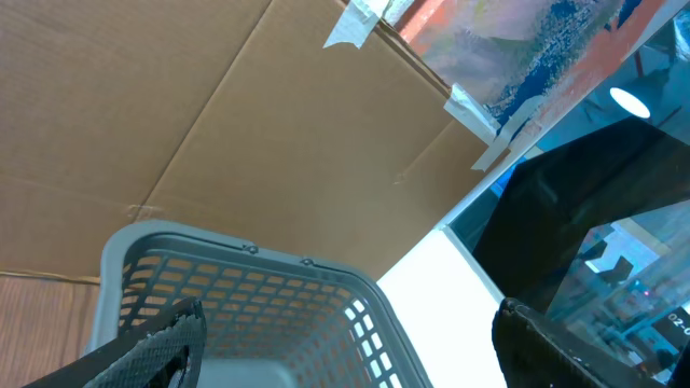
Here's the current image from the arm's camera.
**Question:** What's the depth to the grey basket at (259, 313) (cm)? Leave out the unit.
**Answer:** 54.2

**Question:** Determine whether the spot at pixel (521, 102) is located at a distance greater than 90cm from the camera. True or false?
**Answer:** False.

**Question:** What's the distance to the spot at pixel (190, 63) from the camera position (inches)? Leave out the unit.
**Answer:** 16.1

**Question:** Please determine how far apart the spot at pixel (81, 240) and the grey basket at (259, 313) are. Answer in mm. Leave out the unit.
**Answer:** 279

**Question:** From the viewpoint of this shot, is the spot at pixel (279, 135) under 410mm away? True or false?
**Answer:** False.

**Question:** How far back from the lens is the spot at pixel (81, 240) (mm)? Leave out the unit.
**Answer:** 504

